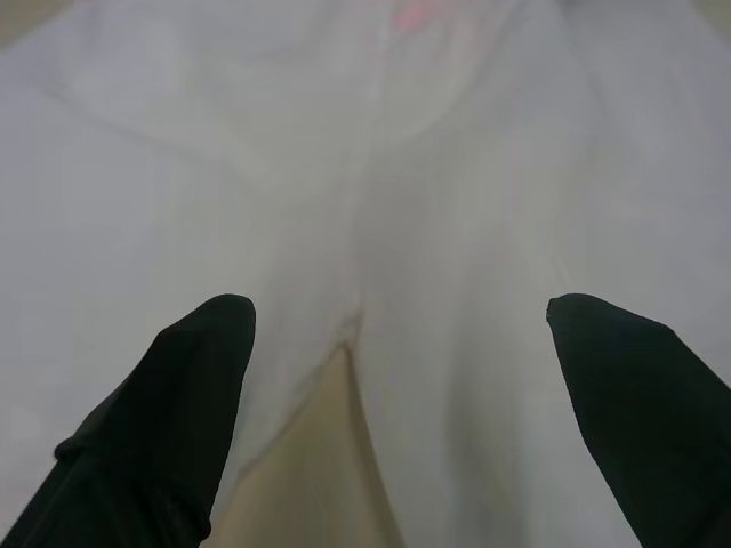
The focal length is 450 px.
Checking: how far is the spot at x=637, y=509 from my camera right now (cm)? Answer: 6.9cm
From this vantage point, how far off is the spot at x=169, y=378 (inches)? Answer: 2.5in
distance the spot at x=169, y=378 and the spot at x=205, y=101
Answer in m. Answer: 0.208m
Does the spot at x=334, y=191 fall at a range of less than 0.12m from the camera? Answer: no
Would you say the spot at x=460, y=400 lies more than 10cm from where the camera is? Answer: yes
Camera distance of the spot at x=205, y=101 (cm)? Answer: 23.4cm
